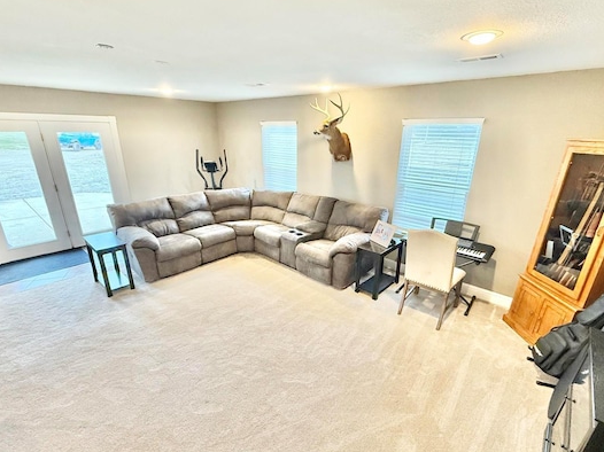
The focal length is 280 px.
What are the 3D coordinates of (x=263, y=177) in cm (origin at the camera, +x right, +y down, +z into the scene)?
(-75, -95, 565)

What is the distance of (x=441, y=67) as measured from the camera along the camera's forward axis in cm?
253

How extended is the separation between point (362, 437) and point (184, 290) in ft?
8.64

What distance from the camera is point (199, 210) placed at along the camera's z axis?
16.2ft

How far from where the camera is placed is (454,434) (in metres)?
1.75

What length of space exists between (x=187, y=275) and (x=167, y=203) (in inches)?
53.7

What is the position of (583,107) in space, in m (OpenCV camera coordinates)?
(2.46, -1.03, 2.41)

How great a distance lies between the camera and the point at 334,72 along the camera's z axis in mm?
2930

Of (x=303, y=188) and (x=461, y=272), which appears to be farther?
(x=303, y=188)

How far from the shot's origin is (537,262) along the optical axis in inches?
103

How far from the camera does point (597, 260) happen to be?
2087 millimetres

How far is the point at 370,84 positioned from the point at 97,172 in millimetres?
4540

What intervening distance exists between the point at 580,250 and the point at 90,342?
174 inches

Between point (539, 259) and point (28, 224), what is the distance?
6.60m

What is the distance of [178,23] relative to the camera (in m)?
1.72

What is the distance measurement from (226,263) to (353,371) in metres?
2.68

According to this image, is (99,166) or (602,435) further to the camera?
(99,166)

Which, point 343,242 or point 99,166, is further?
point 99,166

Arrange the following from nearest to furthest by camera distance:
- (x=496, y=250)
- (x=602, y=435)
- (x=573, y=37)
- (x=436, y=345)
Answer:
(x=602, y=435) < (x=573, y=37) < (x=436, y=345) < (x=496, y=250)

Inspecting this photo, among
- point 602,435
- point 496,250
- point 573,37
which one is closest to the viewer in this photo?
point 602,435

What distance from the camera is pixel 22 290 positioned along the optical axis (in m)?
3.54

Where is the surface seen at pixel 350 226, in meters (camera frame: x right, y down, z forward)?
(0.73, 0.02, 4.10)

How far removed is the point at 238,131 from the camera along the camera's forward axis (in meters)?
5.80
